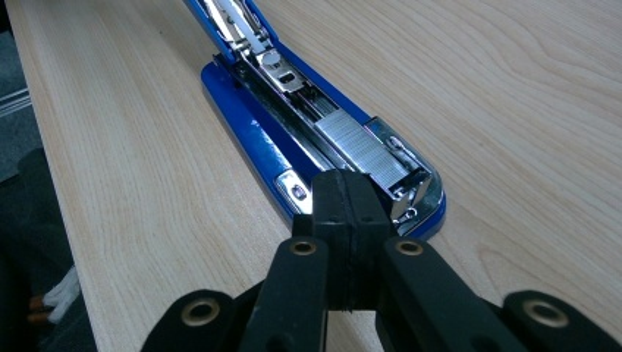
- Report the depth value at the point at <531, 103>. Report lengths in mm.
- Close to 158 mm.
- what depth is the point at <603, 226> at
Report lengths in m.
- I'd say 0.124 m.
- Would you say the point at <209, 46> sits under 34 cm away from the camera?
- yes
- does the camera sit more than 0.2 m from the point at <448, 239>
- no
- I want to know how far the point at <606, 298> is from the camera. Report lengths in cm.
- 11.0 cm.
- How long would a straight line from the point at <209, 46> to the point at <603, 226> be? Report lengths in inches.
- Somewhere around 8.4 in.
